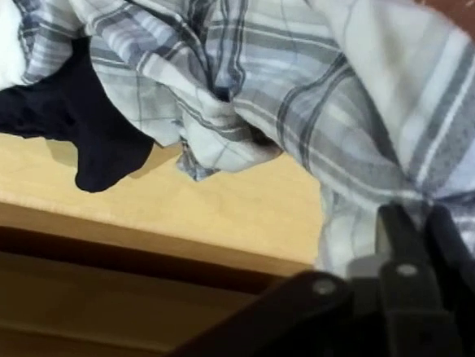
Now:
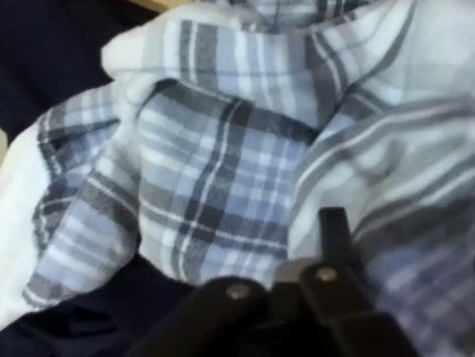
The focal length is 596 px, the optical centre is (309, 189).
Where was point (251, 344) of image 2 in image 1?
on the gripper
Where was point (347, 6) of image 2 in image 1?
out of view
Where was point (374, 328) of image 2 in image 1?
on the gripper
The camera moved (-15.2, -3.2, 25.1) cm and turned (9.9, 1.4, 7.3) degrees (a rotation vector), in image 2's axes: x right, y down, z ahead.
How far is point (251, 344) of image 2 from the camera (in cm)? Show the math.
Match in image 1: it moves with the camera, so can't triangulate
Estimated depth ≈ 11.5 cm
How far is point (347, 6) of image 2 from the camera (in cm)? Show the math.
Match in image 1: out of view, so can't triangulate
Estimated depth ≈ 34.0 cm
